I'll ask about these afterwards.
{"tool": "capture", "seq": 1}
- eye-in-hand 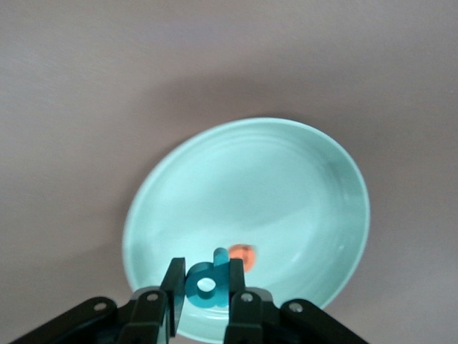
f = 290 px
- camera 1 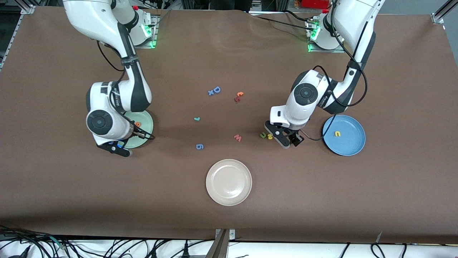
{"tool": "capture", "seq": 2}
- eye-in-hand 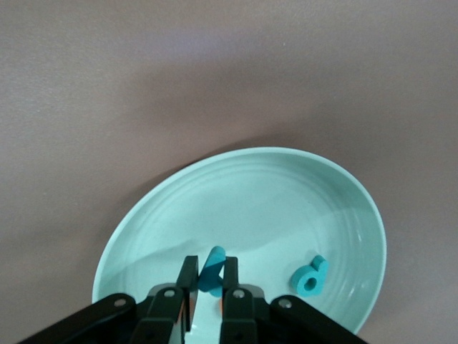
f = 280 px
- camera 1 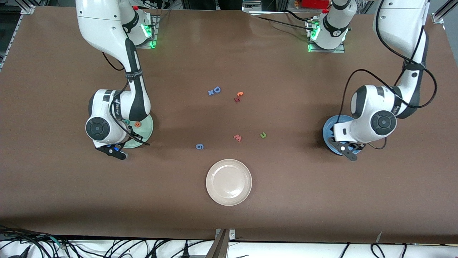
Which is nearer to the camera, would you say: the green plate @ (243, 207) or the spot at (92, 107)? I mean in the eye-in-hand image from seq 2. The spot at (92, 107) is closer to the camera.
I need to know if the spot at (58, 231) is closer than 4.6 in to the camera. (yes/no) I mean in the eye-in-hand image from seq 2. no
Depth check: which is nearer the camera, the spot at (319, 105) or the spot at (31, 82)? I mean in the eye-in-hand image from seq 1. I'd say the spot at (31, 82).
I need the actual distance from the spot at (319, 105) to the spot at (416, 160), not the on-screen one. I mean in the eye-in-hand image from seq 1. It's about 4.6 in.
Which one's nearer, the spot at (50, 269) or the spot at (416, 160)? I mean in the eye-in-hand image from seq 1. That would be the spot at (50, 269).
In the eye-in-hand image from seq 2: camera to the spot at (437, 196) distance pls Depth: 9.0 in.
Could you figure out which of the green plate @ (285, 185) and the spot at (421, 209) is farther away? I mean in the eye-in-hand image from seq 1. Probably the spot at (421, 209).
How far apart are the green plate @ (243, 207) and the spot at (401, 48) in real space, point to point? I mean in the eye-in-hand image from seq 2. 6.0 in or so.
